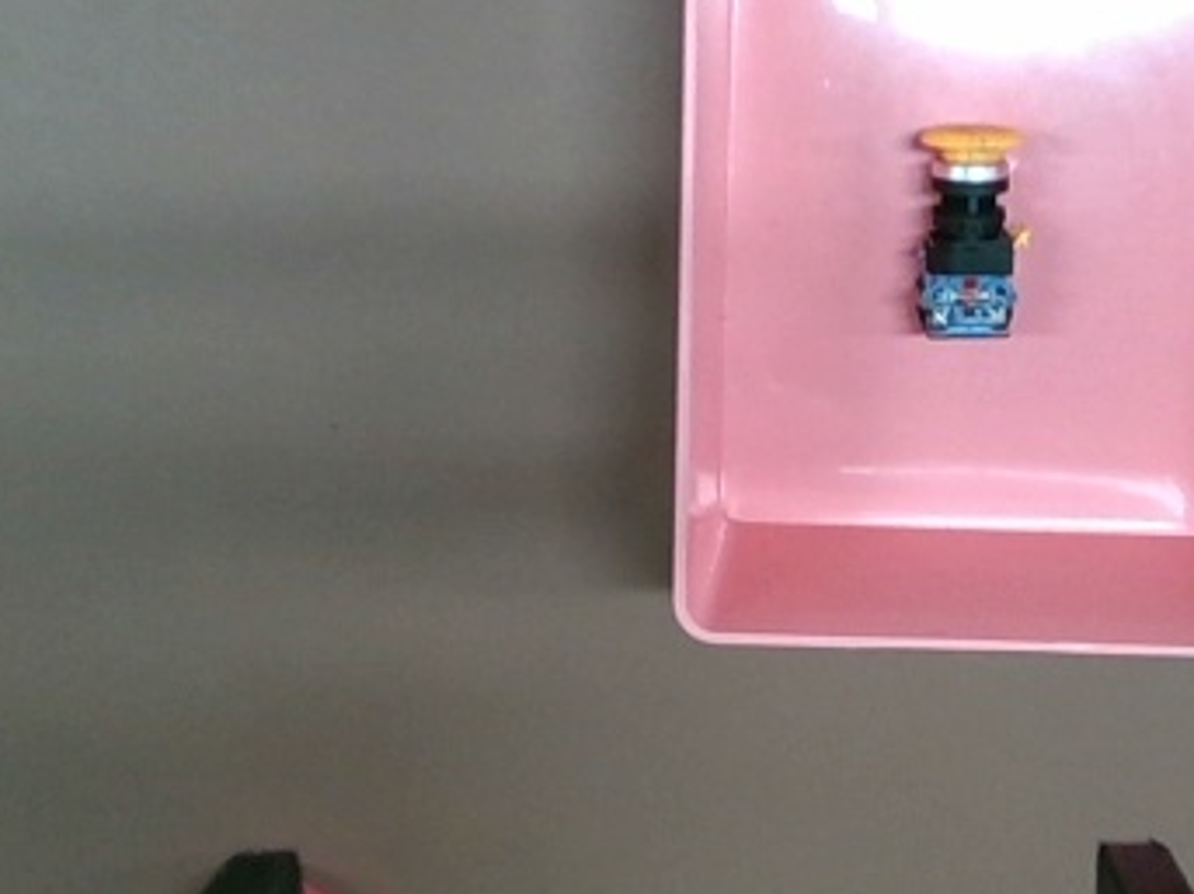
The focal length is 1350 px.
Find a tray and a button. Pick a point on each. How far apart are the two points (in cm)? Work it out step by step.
Tray: pixel (1028, 600), depth ≈ 50.4 cm
Button: pixel (965, 227), depth ≈ 50.7 cm
Gap in the image plane ≈ 14.1 cm
Depth gap = 50.7 - 50.4 = 0.3 cm
Distance = sqrt(gap in the image plane^2 + depth gap^2) = sqrt(14.1^2 + 0.3^2) = 14.1 cm
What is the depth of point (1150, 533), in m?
0.56
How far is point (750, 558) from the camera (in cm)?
53.0
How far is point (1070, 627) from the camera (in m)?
0.48
